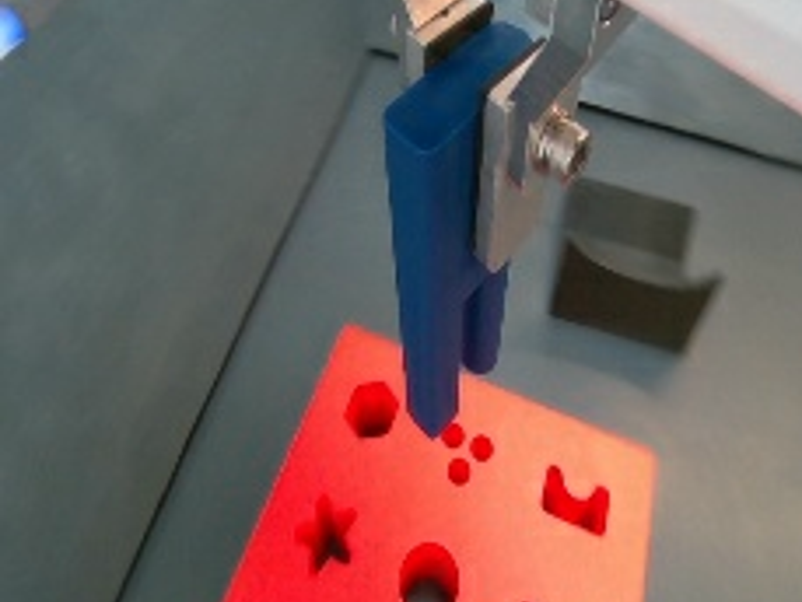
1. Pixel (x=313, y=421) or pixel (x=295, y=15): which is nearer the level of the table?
Pixel (x=313, y=421).
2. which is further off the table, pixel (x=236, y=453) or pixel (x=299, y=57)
Pixel (x=299, y=57).
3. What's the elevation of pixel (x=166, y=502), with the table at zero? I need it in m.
Around 0.000 m.
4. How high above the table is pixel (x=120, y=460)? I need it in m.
Around 0.036 m.
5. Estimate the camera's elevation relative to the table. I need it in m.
Around 0.376 m.
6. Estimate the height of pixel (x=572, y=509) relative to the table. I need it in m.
Around 0.036 m.
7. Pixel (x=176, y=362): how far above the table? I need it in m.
Around 0.033 m.
